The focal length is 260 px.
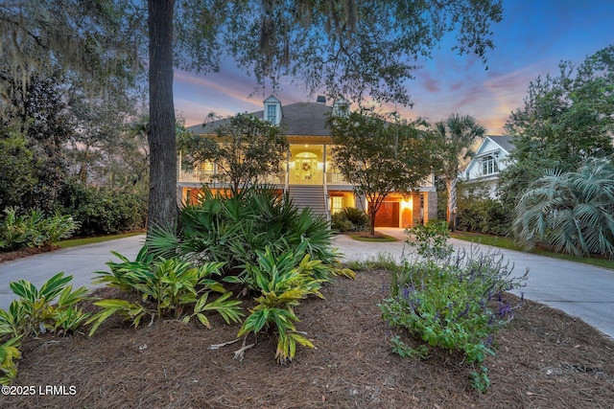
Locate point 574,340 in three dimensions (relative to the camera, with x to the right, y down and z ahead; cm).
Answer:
(250, 127, 246)

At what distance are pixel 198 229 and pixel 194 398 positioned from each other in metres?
1.98

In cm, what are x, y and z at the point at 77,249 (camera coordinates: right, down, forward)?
(-663, 130, 759)

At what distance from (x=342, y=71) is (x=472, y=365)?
5.44 meters

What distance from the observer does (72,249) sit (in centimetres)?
755

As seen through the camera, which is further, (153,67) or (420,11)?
(420,11)

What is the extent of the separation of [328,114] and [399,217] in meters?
10.3

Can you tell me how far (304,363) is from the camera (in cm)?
186

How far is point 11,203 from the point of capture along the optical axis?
7.09 m

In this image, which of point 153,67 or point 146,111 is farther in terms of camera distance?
point 146,111

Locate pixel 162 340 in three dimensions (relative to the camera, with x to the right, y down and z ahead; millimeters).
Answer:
(-1118, 1055, 2037)

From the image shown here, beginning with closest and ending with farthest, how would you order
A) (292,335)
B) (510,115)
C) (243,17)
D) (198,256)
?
1. (292,335)
2. (198,256)
3. (243,17)
4. (510,115)

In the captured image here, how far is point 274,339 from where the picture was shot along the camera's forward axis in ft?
6.77

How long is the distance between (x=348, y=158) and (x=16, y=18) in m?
10.2

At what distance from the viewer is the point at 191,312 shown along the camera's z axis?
8.09ft

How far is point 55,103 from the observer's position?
880 centimetres

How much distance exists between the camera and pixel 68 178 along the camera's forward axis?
9656 mm

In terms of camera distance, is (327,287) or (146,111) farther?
(146,111)

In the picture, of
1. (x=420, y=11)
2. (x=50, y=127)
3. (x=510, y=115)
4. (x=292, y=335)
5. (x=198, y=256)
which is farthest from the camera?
(x=510, y=115)

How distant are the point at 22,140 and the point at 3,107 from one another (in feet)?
6.00

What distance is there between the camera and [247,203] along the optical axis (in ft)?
11.1

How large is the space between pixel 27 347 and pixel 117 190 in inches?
503

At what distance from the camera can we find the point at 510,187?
1077cm
